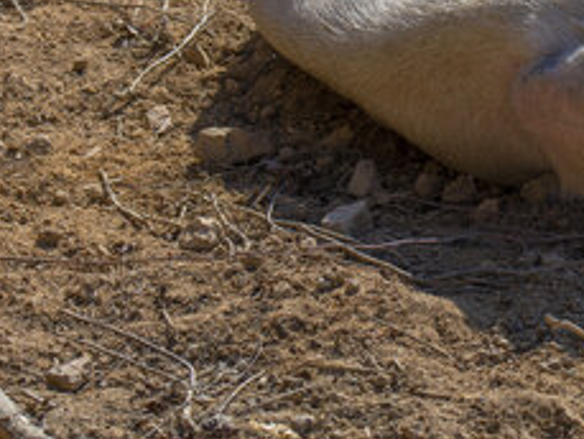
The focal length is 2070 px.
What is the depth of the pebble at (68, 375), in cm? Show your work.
Opposite edges: (45, 382), (91, 367)
True size ≈ 10.3 cm
Apparent size = √((91 - 45)² + (382 - 367)²) = 48 px
Distance = focal length × true size / apparent size = 2070 × 10.3 / 48 = 444.2 cm
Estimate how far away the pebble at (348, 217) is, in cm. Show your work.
Opposite edges: (320, 224), (370, 209)
True size ≈ 13.1 cm
Apparent size = √((370 - 320)² + (224 - 209)²) = 52 px
Distance = focal length × true size / apparent size = 2070 × 13.1 / 52 = 521.5 cm
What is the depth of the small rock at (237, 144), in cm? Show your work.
Opposite edges: (192, 148), (273, 146)
True size ≈ 22.1 cm
Apparent size = √((273 - 192)² + (148 - 146)²) = 81 px
Distance = focal length × true size / apparent size = 2070 × 22.1 / 81 = 564.8 cm
